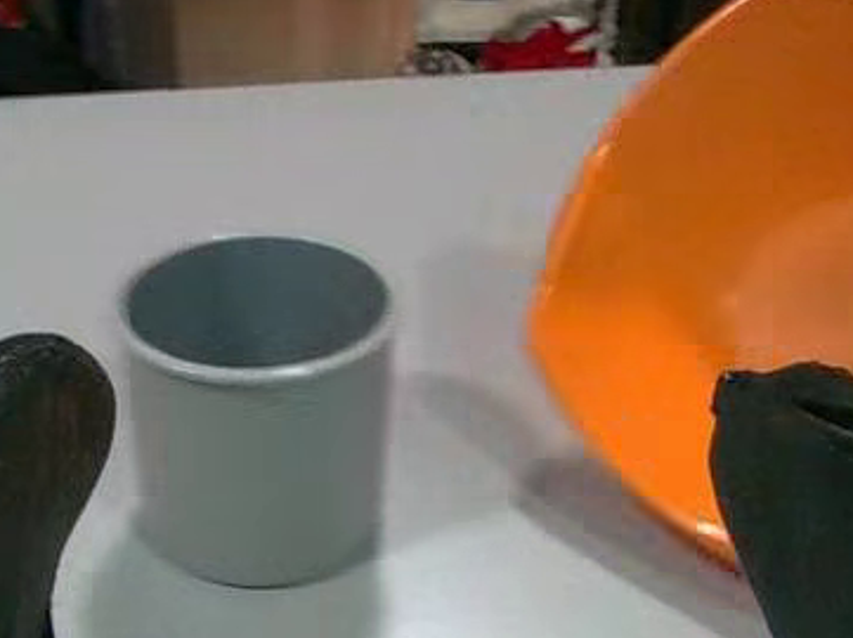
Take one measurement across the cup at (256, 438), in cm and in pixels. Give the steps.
Actual size ≈ 10.4 cm
Opposite edges: (256, 237), (256, 584)
Size in pixels = 584 - 237 = 347 px
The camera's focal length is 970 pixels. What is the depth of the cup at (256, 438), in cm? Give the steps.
Depth = focal length × actual size / size in pixels = 970 × 10.4 / 347 = 29.1 cm
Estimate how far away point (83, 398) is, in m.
0.09
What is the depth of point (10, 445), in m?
0.08
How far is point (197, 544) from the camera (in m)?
0.27
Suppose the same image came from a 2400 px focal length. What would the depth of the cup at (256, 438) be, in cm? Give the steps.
Depth = focal length × actual size / size in pixels = 2400 × 10.4 / 347 = 71.9 cm
